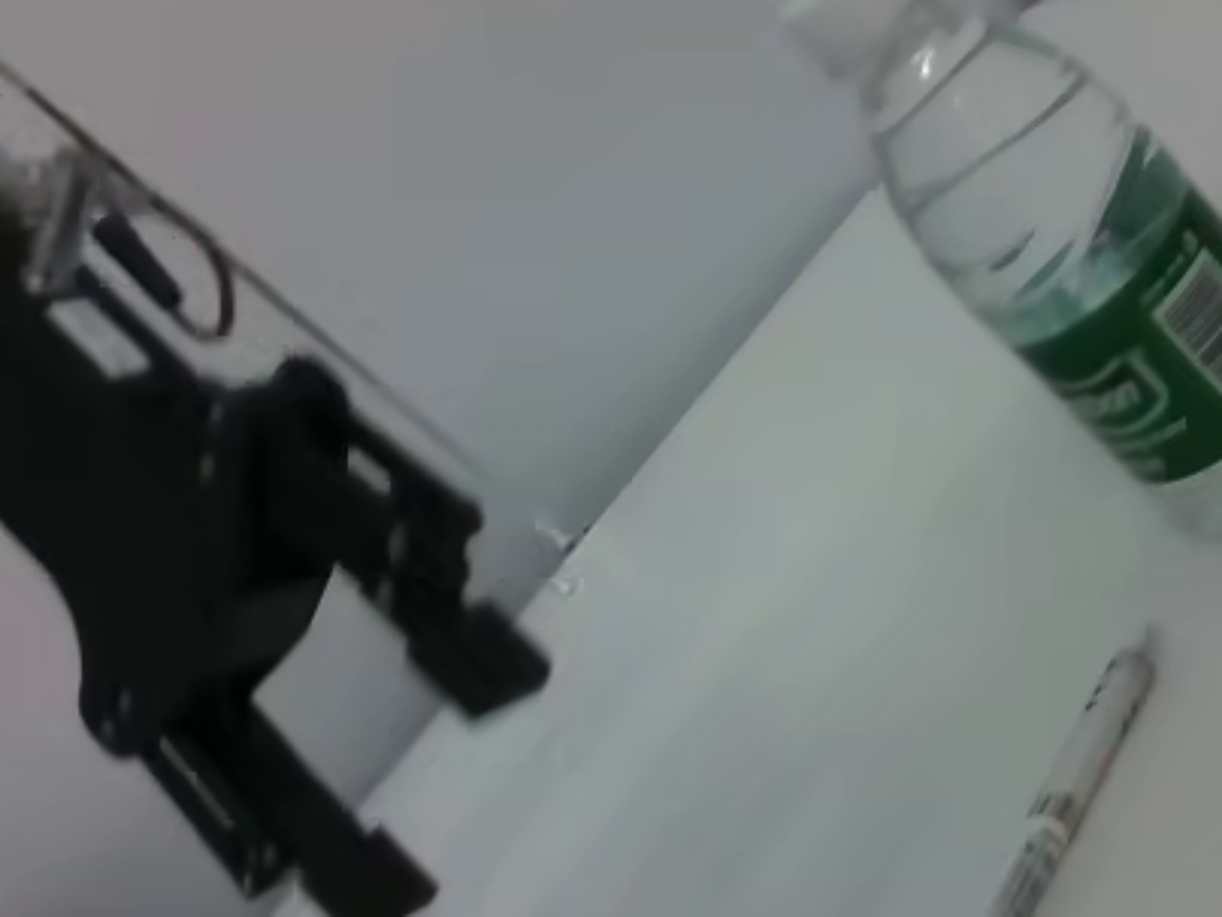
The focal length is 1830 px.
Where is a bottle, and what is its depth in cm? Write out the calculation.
Position in the image: (1111, 292)
Edges: (975, 313), (1165, 149)
Span in the image = √((1165 - 975)² + (313 - 149)²) = 251 px
Physical span ≈ 5.8 cm
Depth = focal length · physical span / span in the image = 1830 · 5.8 / 251 = 42.3 cm
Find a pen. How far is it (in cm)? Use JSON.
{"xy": [1020, 888], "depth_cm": 43.2}
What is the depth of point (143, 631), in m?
0.385
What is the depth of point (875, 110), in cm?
42.8
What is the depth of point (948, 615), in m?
0.562
